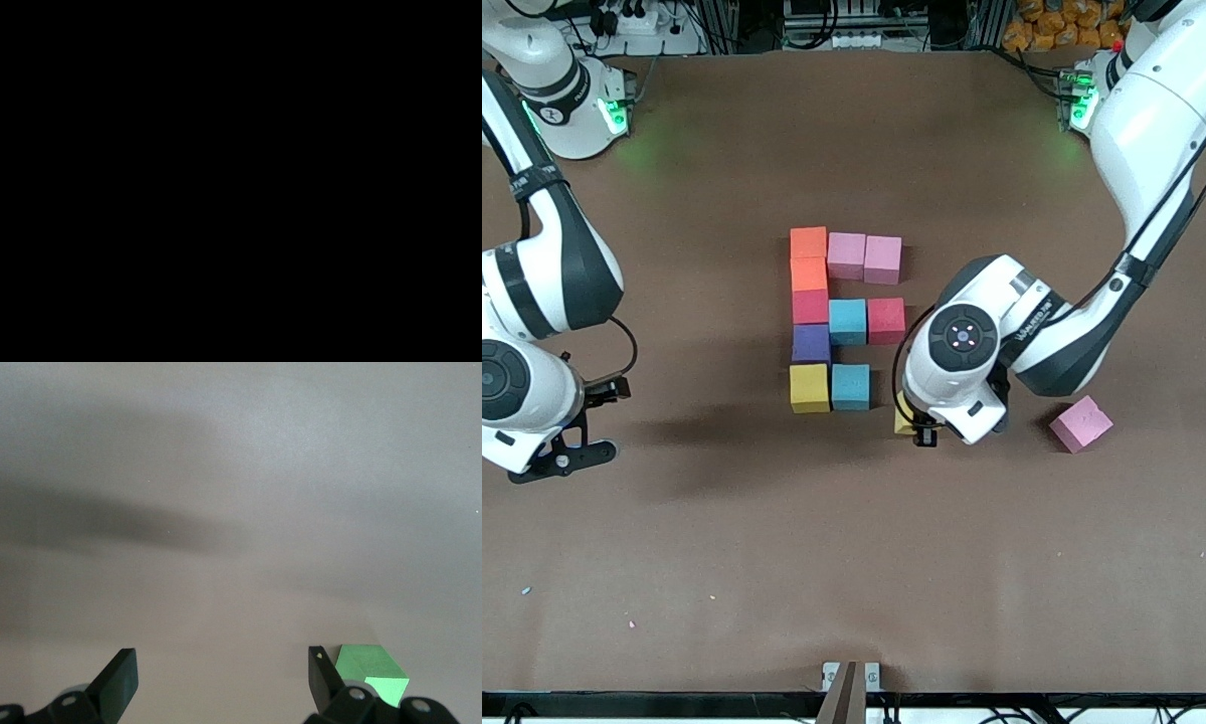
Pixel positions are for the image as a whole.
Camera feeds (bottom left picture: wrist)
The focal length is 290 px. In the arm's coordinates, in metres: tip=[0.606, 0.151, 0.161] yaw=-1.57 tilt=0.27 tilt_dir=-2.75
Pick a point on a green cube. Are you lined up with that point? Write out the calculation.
Green cube: pixel (372, 670)
Going straight down, the gripper lands at: (214, 545)
Offset right in the image ≈ 0.184 m
Offset up in the image ≈ -0.160 m
Image right, in the arm's axes = (cos(yaw), sin(yaw)) = (cos(-1.57), sin(-1.57)) = (0.001, -1.000)
Image up, in the arm's axes = (-sin(yaw), cos(yaw)) = (1.000, 0.001)
Move = offset right × image right + offset up × image up = 0.184 × (0.001, -1.000) + (-0.160) × (1.000, 0.001) = (-0.160, -0.184) m
New position = tip + move = (0.606, 0.151) + (-0.160, -0.184) = (0.446, -0.033) m
Length of the move = √((-0.160)² + (-0.184)²) = 0.244 m
Lined up (within 0.02 m)? 0.244 ≥ 0.02, so no
